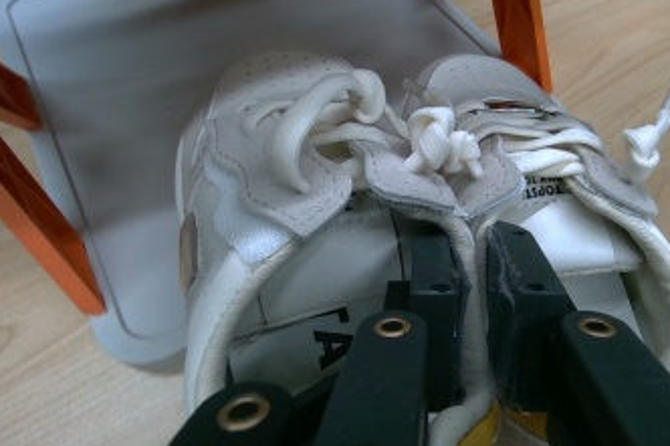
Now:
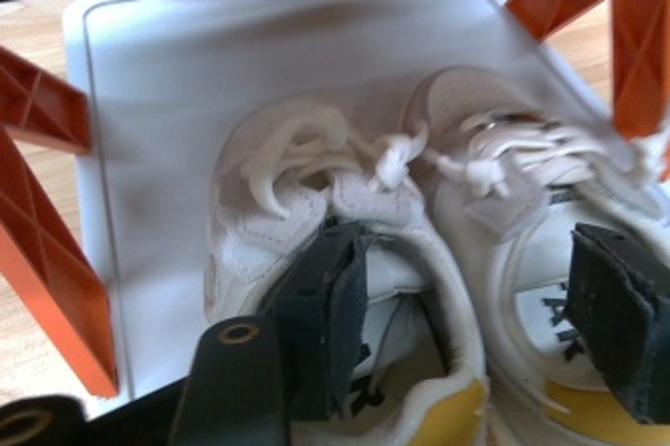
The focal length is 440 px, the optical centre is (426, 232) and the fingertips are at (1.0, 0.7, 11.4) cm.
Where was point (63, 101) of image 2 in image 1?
[7, 82]
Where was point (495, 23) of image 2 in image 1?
out of view
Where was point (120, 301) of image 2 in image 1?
[93, 243]
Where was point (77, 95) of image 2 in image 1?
[17, 79]
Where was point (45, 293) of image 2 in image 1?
[34, 228]
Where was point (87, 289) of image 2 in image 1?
[63, 234]
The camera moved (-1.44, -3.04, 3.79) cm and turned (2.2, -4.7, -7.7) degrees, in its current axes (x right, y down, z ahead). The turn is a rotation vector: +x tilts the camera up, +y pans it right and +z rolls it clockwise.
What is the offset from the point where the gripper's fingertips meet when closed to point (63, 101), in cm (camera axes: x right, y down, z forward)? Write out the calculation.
Same point in image 1: (7, 82)
Lens distortion: small
With the camera's turn undone = (7, 82) rotated by (-2.2, 4.7, 7.7) degrees = (96, 62)
Parallax in y = 62 - 101 = -39 px
Pixels from centre = 62 - 232 = -170 px
Depth = (focal length * move down - pixels from centre * move ahead) / parallax = (440 * (-3.04) - (-170) * 3.79) / (-39) = (-1337.6 - (-644.3)) / (-39) = -693.3 / (-39) = 17.8 cm
Right of the camera: about -14.9 cm
Down from the camera: about -5.4 cm
Offset = (right, down, depth) - fingertips = (-14.9, -5.4, 17.8) - (1.0, 0.7, 11.4) = (-15.9, -6.1, 6.4) cm
Between the fingers? no
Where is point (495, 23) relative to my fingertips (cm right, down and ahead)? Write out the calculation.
Same point in image 1: out of view, so can't triangulate
Depth: about 26.0 cm
Right of the camera: about 4.1 cm
Down from the camera: about -12.5 cm
Offset = (right, down, depth) - fingertips = (4.1, -12.5, 26.0) - (1.0, 0.7, 11.4) = (3.1, -13.2, 14.6) cm
Between the fingers? no
